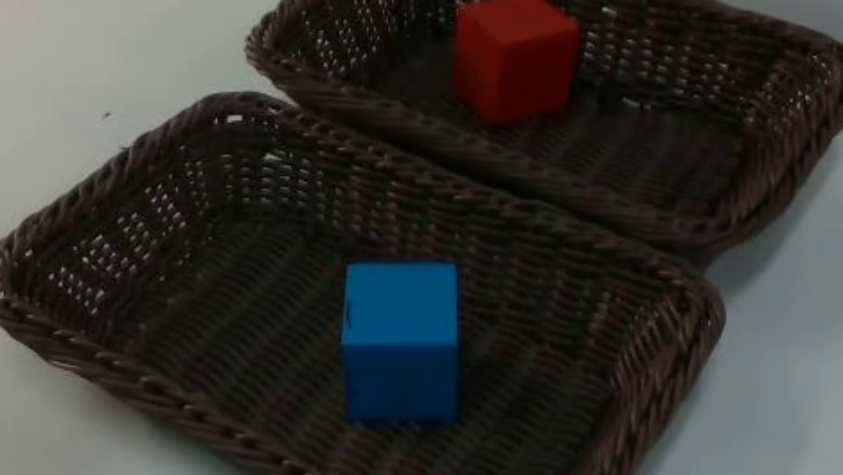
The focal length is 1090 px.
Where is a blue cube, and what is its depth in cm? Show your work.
Location: (403, 339)
Edge pixels: (400, 261), (400, 421)
Apparent size = 421 − 261 = 160 px
Real size ≈ 7.1 cm
Distance from the camera = focal length × real size / apparent size = 1090 × 7.1 / 160 = 48.4 cm
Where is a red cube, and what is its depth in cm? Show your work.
Location: (520, 54)
Edge pixels: (453, 57), (576, 57)
Apparent size = 576 − 453 = 123 px
Real size ≈ 6.8 cm
Distance from the camera = focal length × real size / apparent size = 1090 × 6.8 / 123 = 60.3 cm
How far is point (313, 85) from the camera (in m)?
0.561
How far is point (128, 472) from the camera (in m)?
0.486
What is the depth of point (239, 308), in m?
0.538
